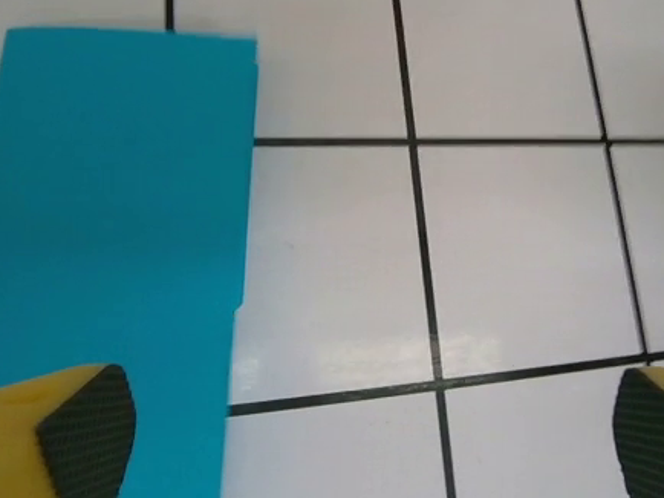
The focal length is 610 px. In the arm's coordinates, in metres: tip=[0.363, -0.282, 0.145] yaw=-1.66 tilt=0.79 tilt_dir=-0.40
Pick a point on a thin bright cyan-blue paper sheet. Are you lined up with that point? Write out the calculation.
Thin bright cyan-blue paper sheet: at (107, 227)
Going straight down, the gripper lands at: (258, 368)
Error right in the image: about -0.057 m
Error up in the image: about 0.049 m
Image right, in the arm's axes = (cos(yaw), sin(yaw)) = (cos(-1.66), sin(-1.66)) = (-0.089, -0.996)
Image up, in the arm's axes = (-sin(yaw), cos(yaw)) = (0.996, -0.089)
Move = error right * image right + error up * image up = -0.057 * (-0.089, -0.996) + 0.049 * (0.996, -0.089) = (0.054, 0.052) m
Goal = tip + move = (0.363, -0.282) + (0.054, 0.052) = (0.417, -0.230) m
Length of the move = sqrt(0.054^2 + 0.052^2) = 0.075 m
Lined up (within 0.02 m)? 0.075 >= 0.02, so no
